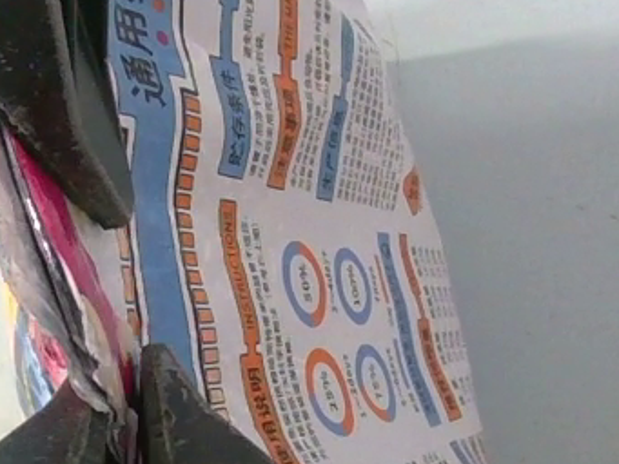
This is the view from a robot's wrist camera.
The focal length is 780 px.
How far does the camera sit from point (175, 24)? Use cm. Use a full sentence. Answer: Point (175, 24) is at a depth of 17.5 cm.
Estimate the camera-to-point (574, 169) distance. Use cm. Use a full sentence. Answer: Measured from the camera, point (574, 169) is 43.2 cm away.
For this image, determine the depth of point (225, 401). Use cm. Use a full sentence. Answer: Point (225, 401) is at a depth of 17.5 cm.
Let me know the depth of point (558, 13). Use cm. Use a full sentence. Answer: Point (558, 13) lies at roughly 44.9 cm from the camera.
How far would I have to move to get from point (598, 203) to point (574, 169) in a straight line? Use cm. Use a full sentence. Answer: The vector from point (598, 203) to point (574, 169) has a length of 2.0 cm.
